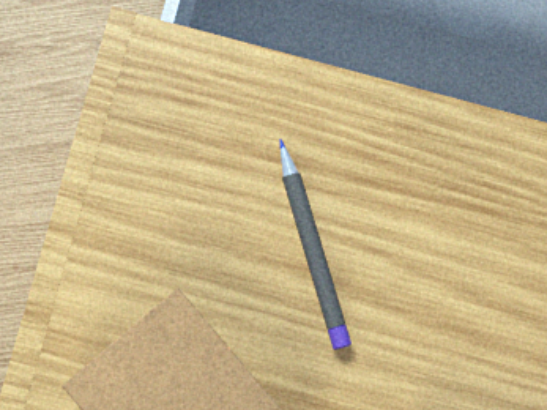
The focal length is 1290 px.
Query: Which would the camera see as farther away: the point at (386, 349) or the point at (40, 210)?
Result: the point at (40, 210)
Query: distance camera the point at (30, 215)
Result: 89.9 centimeters
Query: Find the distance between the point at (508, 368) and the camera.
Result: 72.6 centimeters
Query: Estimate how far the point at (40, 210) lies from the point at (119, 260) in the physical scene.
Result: 19.4 centimeters
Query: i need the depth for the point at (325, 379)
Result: 71.9 centimeters
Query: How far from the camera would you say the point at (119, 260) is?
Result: 72.3 centimeters
